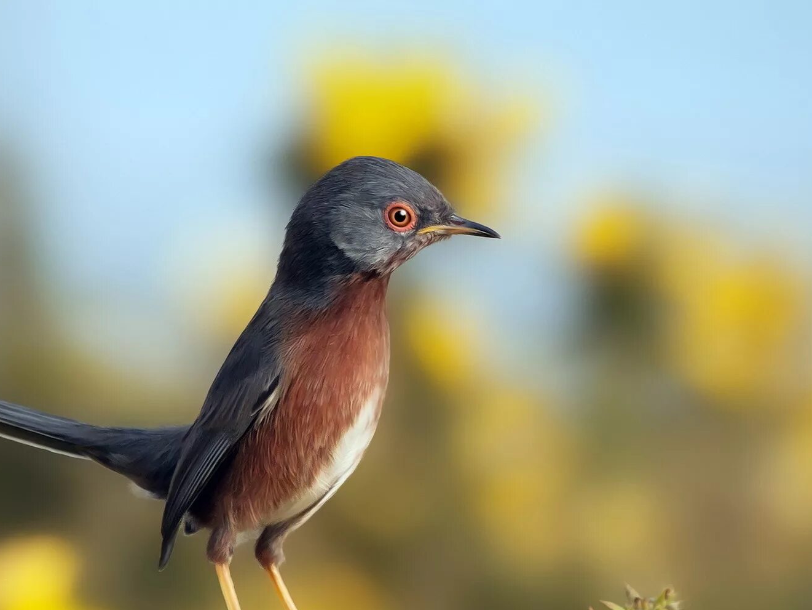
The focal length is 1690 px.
- Find the distance between the small bird at pixel (263, 383) and the camera. In mm, please. Reply in plain English.
- That's 258 mm.
